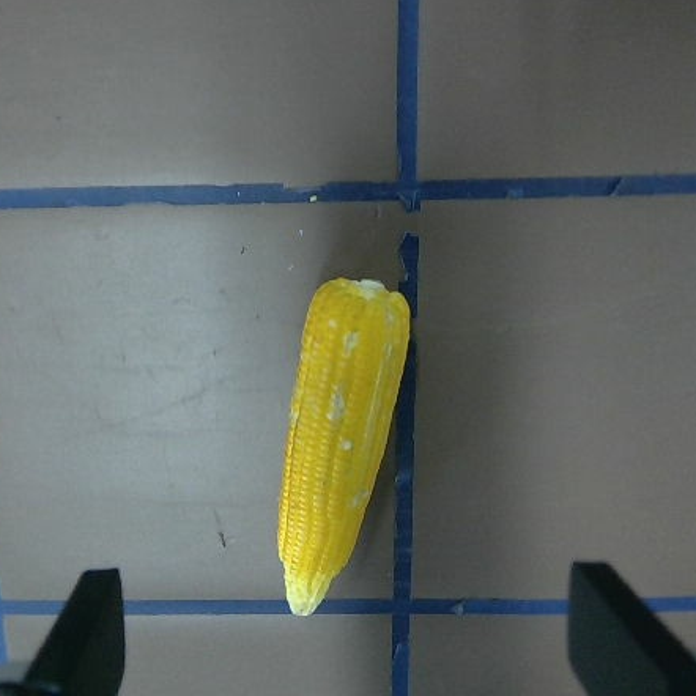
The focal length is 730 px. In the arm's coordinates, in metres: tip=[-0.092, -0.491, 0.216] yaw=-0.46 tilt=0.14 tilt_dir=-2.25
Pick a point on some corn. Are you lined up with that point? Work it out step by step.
Corn: pixel (353, 348)
Spot straight below the gripper: (322, 347)
Offset right in the picture ≈ 0.014 m
Offset up in the picture ≈ 0.000 m
Picture right, in the arm's axes = (cos(yaw), sin(yaw)) = (cos(-0.46), sin(-0.46)) = (0.896, -0.444)
Picture up, in the arm's axes = (-sin(yaw), cos(yaw)) = (0.444, 0.896)
Move = offset right × picture right + offset up × picture up = 0.014 × (0.896, -0.444) + 0.000 × (0.444, 0.896) = (0.013, -0.006) m
Target = tip + move = (-0.092, -0.491) + (0.013, -0.006) = (-0.079, -0.497) m
Length of the move = √(0.013² + (-0.006)²) = 0.014 m
Lined up (within 0.02 m)? 0.014 < 0.02, so yes
